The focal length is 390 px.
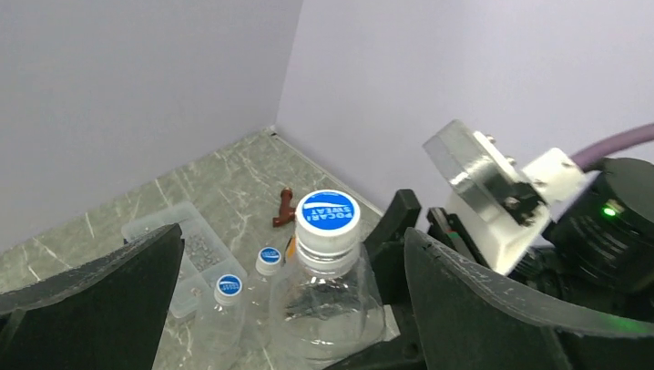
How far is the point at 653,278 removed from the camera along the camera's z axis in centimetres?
21.5

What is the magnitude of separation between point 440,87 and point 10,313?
0.791 m

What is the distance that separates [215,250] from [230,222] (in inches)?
4.05

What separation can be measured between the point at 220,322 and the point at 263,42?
60.1cm

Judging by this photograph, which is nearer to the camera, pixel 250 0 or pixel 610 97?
pixel 610 97

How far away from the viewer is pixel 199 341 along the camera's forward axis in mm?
527

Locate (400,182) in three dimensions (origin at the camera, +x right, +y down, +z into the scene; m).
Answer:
(0.169, -0.005, 0.924)

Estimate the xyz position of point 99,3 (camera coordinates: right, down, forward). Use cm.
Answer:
(-31.2, -24.9, 52.3)

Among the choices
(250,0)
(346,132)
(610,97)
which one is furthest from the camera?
(346,132)

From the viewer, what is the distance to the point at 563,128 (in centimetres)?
68.5

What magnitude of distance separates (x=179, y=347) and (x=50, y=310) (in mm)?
589

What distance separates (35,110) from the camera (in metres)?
0.535

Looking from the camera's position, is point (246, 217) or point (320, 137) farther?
point (320, 137)

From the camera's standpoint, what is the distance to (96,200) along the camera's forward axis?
713 mm

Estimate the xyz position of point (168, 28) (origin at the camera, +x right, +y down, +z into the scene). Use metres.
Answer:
(-0.261, -0.257, 0.636)

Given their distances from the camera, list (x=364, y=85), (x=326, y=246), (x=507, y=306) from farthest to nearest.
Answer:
(x=364, y=85)
(x=326, y=246)
(x=507, y=306)

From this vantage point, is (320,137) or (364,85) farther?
(320,137)

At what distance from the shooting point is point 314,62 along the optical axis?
91.9 cm

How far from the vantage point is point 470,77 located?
736 millimetres

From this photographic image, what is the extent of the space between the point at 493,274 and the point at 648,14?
26.41 inches

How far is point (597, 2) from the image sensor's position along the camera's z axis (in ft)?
1.939

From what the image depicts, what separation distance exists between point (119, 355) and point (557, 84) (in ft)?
2.433

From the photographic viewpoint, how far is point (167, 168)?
2.705 feet
